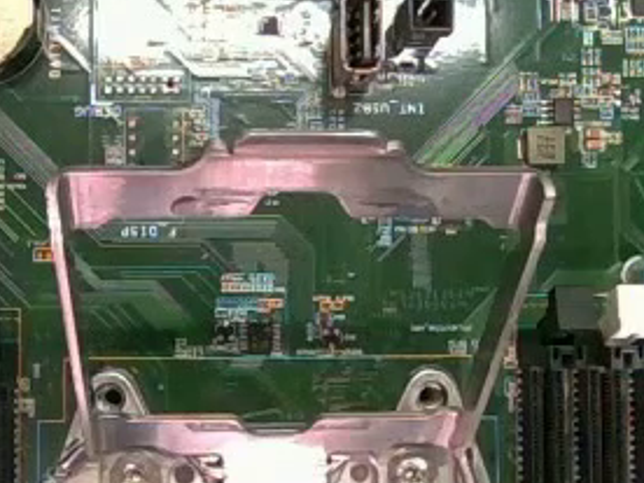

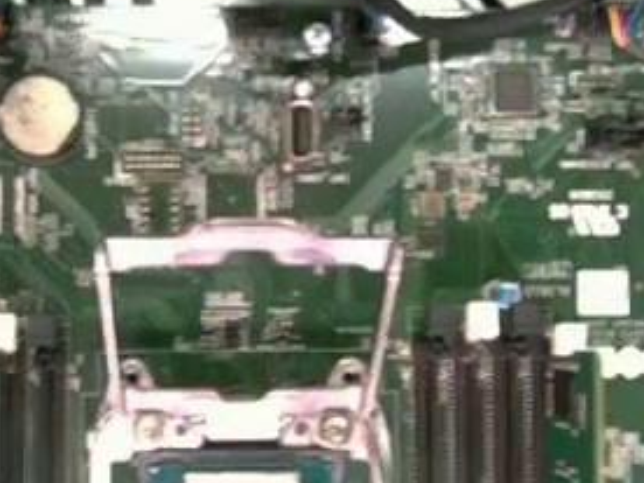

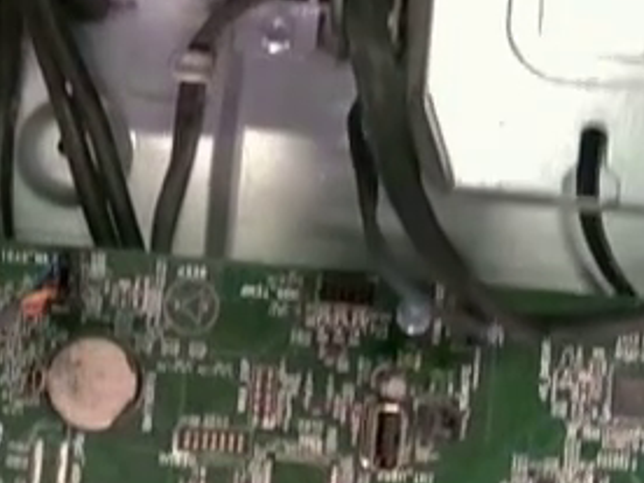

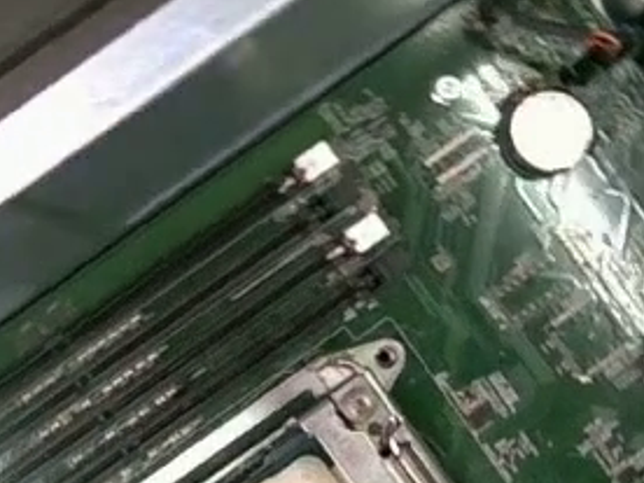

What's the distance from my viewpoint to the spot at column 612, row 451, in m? 0.241 meters
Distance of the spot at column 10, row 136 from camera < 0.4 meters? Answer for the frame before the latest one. yes
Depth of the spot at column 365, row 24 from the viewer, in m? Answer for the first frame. 0.157 meters
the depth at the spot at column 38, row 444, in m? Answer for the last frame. 0.226 meters
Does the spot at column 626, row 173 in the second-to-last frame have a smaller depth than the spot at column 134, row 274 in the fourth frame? yes
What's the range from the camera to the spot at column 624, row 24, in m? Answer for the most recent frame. 0.261 meters
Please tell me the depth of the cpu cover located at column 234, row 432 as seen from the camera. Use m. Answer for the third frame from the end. 0.227 meters
